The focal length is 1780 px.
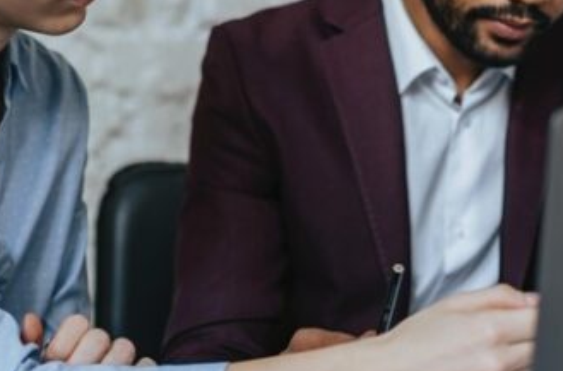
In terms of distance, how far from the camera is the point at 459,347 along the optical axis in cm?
121

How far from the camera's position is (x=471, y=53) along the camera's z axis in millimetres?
2006

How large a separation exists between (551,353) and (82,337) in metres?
0.54

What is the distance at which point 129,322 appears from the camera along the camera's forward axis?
2068mm

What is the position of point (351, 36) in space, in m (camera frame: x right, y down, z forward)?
(0.08, -0.17, 2.05)

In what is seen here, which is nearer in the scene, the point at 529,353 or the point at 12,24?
the point at 529,353

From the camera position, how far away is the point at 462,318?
4.01 feet

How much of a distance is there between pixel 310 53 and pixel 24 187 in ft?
1.43

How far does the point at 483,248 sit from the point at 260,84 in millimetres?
317

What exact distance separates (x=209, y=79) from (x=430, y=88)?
262 mm

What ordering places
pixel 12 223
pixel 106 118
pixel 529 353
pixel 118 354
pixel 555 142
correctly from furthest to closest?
pixel 106 118
pixel 12 223
pixel 118 354
pixel 529 353
pixel 555 142

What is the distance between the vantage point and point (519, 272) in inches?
78.1

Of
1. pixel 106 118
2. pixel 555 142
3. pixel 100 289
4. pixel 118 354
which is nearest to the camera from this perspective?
pixel 555 142

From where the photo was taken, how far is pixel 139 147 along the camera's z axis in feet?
9.08

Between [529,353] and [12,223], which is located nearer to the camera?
[529,353]

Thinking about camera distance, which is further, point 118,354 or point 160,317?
point 160,317

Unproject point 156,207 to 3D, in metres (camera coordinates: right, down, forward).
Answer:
(-0.15, 0.03, 2.09)

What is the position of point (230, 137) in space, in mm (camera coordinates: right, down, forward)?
(-59, -55, 2042)

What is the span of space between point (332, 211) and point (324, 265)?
64 millimetres

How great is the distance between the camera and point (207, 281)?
192cm

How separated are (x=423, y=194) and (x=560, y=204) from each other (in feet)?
3.44

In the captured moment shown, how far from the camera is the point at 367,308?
2007 mm

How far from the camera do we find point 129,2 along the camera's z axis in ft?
8.96
